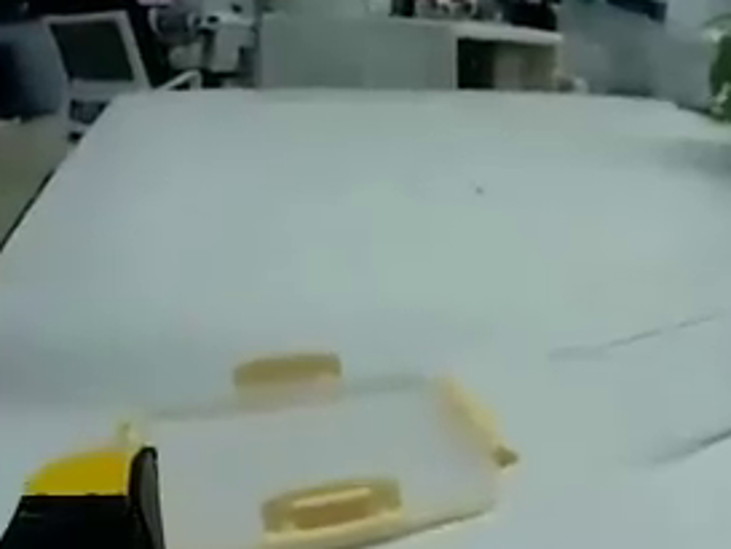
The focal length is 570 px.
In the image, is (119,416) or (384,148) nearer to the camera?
(119,416)

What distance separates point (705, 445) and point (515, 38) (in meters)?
3.376

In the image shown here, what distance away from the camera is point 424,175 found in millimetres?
683

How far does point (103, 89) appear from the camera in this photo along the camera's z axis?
1994 mm

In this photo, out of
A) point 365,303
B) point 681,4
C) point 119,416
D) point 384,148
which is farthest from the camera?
point 681,4

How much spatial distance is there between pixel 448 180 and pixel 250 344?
373 mm

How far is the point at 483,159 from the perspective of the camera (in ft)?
2.454

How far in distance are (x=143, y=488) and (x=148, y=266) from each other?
0.387m

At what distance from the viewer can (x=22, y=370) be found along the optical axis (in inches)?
12.71

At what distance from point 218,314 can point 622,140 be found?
77.6 cm

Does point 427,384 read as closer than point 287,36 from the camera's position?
Yes

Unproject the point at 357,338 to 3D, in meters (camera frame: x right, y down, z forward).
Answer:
(-0.006, 0.044, 0.386)

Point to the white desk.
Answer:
(402, 239)

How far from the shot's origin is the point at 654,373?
34.5 cm

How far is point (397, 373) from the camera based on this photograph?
353mm

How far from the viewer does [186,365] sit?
13.75 inches

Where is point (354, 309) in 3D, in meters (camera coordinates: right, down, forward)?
(-0.008, 0.026, 0.418)

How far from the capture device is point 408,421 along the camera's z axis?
315 millimetres

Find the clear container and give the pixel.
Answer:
(319, 461)
